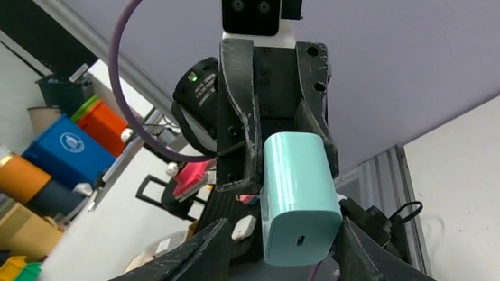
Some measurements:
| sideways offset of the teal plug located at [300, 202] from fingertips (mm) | 7 to the right |
